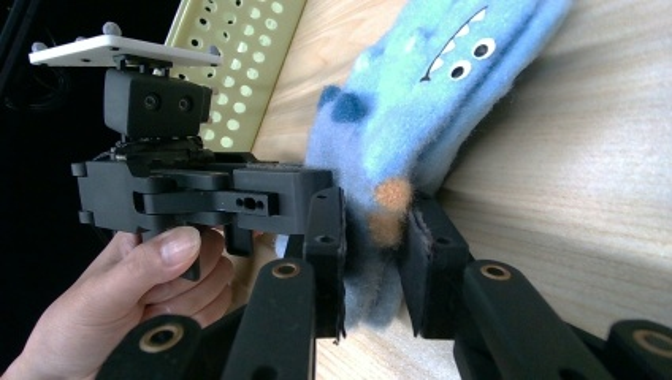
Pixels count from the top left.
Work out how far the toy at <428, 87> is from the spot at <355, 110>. 1.1 inches
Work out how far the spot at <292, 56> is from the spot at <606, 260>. 10.3 inches
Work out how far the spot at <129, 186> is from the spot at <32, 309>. 43.8 inches
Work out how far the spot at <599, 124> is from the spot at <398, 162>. 2.0 inches
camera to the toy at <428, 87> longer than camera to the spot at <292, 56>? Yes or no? no
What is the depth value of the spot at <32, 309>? 36.1 inches
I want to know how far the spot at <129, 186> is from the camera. 5.5 inches
